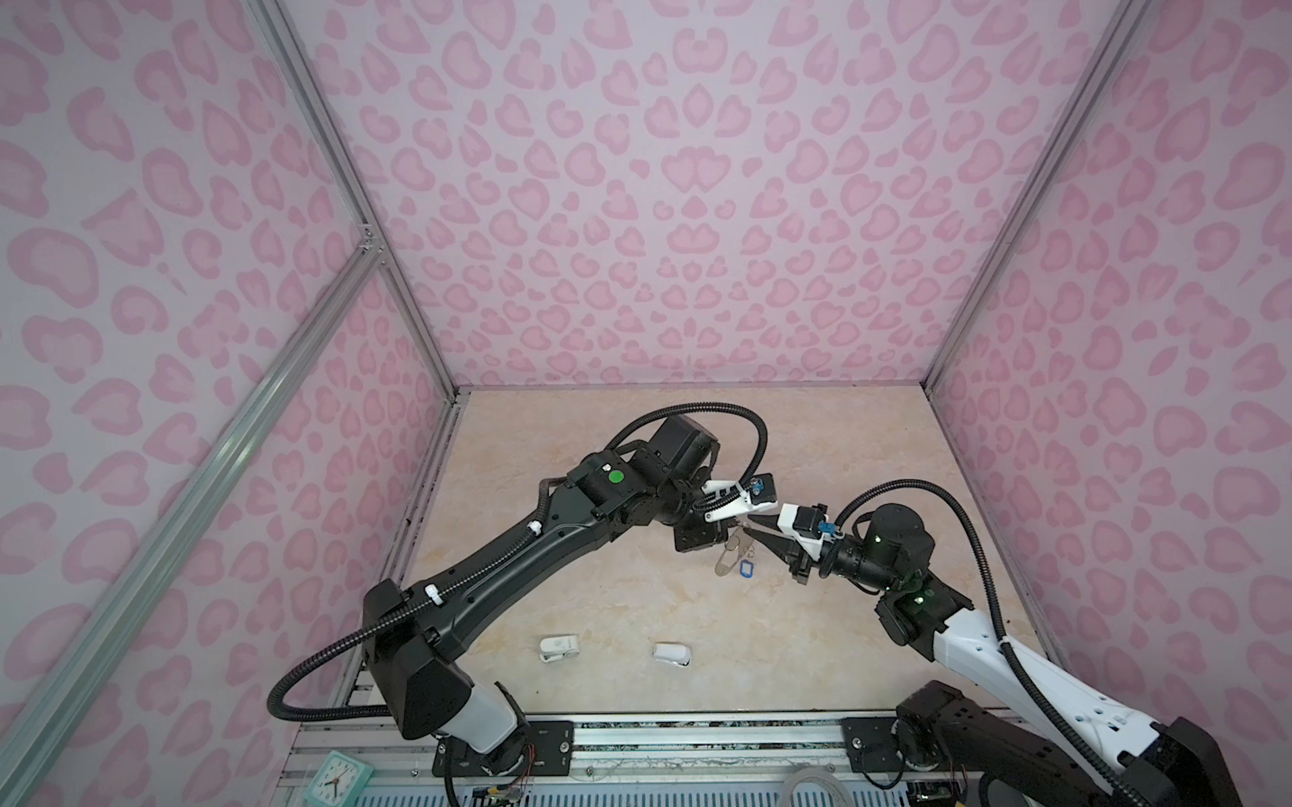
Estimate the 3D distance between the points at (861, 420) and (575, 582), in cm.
74.0
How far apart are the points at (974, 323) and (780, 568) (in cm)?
67.3
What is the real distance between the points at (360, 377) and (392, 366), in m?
0.110
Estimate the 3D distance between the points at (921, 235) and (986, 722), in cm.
82.3
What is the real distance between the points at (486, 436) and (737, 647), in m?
0.698
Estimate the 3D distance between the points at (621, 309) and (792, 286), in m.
0.367
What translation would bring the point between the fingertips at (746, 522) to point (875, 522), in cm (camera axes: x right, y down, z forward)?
13.1, -2.4, -12.7
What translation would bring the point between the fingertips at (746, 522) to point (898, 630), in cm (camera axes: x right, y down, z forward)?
15.8, 10.4, -12.6
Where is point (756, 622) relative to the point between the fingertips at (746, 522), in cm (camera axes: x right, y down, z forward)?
4.2, 20.0, 15.1
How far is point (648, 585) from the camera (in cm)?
91.5
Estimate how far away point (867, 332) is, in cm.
114.7
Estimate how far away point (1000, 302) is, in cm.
101.8
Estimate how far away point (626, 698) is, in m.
0.803
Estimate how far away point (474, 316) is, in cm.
110.0
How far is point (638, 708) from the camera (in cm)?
79.5
